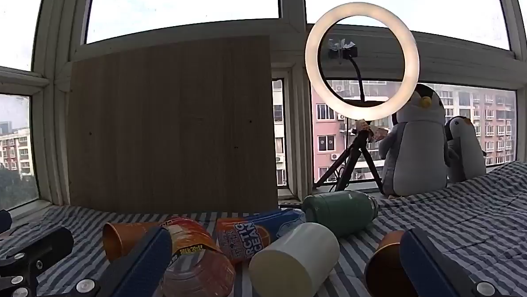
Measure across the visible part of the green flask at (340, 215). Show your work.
Real size: about 7.2 cm
Edges: (337, 191), (343, 235)
Size in the image = sqrt((343 - 337)^2 + (235 - 191)^2) = 44 px
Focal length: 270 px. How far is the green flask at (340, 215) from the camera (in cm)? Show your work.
Depth = focal length * real size / size in the image = 270 * 7.2 / 44 = 44.2 cm
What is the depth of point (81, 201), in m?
0.545
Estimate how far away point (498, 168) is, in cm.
58.5
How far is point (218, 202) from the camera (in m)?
0.572
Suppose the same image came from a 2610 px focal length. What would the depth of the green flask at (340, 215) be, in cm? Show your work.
Depth = focal length * real size / size in the image = 2610 * 7.2 / 44 = 427.1 cm
